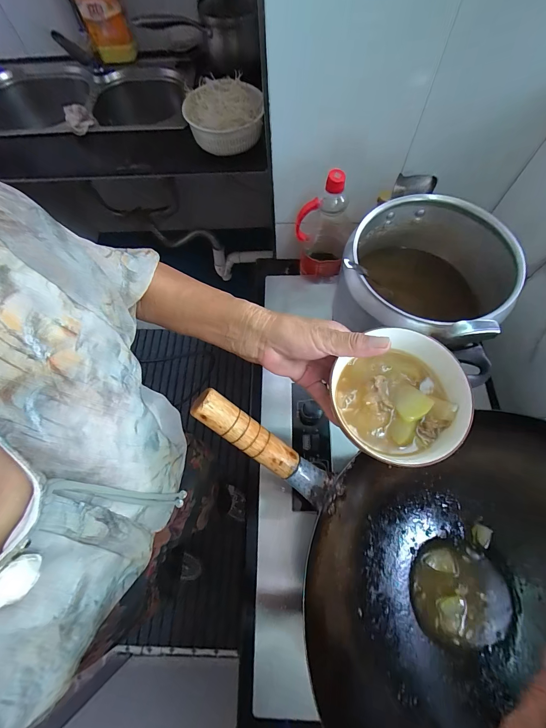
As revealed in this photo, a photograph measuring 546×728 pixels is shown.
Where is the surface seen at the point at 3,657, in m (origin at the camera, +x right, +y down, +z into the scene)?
(-0.178, 0.194, 0.207)

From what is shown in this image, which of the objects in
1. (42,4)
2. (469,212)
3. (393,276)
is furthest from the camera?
(42,4)

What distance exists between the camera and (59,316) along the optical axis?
220mm

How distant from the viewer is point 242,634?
103.6 centimetres

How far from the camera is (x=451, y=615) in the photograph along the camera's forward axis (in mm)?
410

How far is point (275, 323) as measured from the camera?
300 millimetres

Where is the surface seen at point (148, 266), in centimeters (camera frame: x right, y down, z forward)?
(-14.3, -11.2, 35.9)

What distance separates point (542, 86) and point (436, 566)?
1033 millimetres

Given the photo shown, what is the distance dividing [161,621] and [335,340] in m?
1.303

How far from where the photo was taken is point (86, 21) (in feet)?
3.370

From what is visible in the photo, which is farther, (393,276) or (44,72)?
(44,72)

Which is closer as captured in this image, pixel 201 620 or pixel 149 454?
pixel 149 454

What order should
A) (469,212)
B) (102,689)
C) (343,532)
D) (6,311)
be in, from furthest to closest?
1. (102,689)
2. (469,212)
3. (343,532)
4. (6,311)

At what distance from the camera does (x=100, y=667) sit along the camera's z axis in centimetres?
101.3

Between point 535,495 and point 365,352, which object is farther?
point 535,495

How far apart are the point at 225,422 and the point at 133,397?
8.9cm

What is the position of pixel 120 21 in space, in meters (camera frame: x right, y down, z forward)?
(-0.582, -1.310, 1.194)

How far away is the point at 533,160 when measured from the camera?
58.5 cm

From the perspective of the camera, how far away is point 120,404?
0.902 ft

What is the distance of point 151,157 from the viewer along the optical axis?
942mm

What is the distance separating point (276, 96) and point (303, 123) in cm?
11.4

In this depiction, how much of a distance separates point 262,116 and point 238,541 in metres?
1.310

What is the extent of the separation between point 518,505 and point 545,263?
422 millimetres
